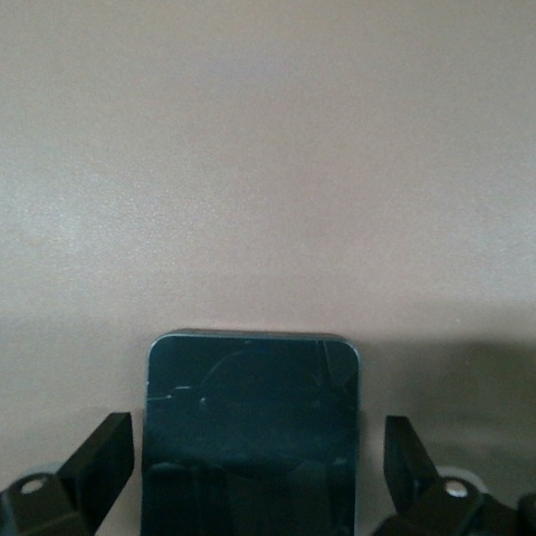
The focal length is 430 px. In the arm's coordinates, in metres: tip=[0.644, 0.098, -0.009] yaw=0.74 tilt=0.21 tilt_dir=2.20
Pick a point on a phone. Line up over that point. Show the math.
Phone: pixel (252, 429)
Where the gripper would land: (262, 427)
Offset right in the picture ≈ -0.002 m
Offset up in the picture ≈ 0.003 m
Picture right, in the arm's axes = (cos(yaw), sin(yaw)) = (cos(0.74), sin(0.74)) = (0.738, 0.674)
Picture up, in the arm's axes = (-sin(yaw), cos(yaw)) = (-0.674, 0.738)
Move = offset right · picture right + offset up · picture up = -0.002 · (0.738, 0.674) + 0.003 · (-0.674, 0.738) = (-0.003, 0.001) m
New position = tip + move = (0.644, 0.098) + (-0.003, 0.001) = (0.641, 0.099) m
Distance to move = √((-0.003)² + 0.001²) = 0.003 m
Lined up before moving (within 0.02 m)? 0.003 < 0.02, so yes
